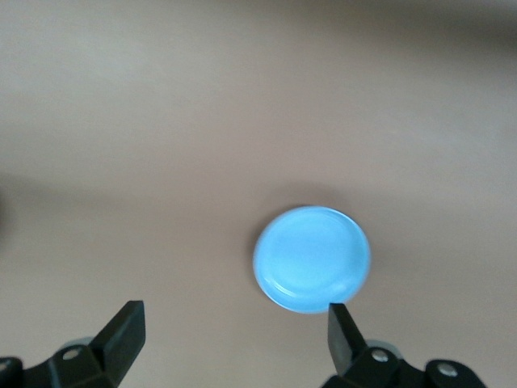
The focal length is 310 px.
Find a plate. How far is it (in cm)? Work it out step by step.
Pixel: (311, 256)
Edge pixels: (254, 259), (369, 259)
Size in pixels = 369 - 254 = 115 px
True size ≈ 20.5 cm
Depth = focal length × true size / size in pixels = 310 × 20.5 / 115 = 55.3 cm
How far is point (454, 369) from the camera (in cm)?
9.5
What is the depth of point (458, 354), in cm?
61.9
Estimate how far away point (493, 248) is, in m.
0.579
